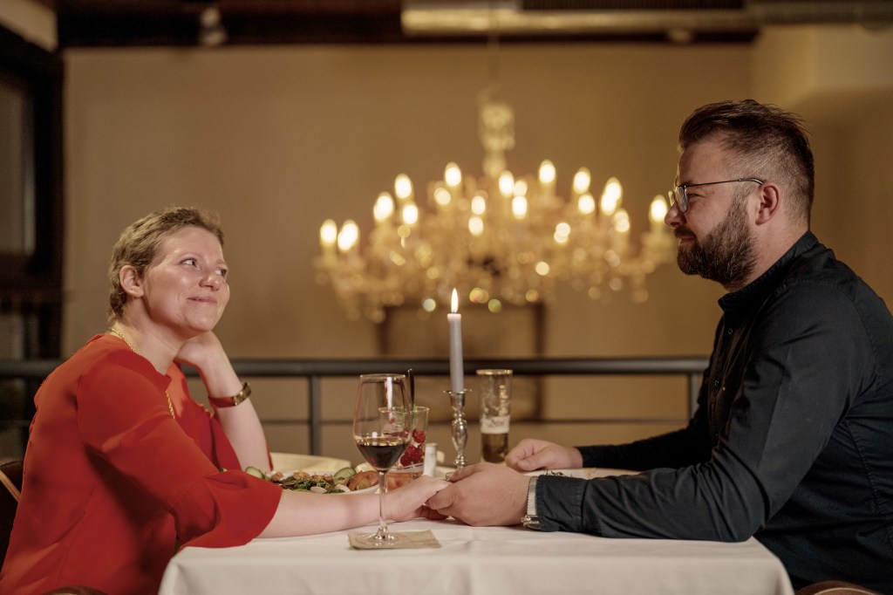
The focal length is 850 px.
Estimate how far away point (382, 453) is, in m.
1.305
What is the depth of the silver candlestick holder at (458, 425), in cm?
172.5
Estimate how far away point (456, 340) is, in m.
1.639
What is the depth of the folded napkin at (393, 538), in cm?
126.8
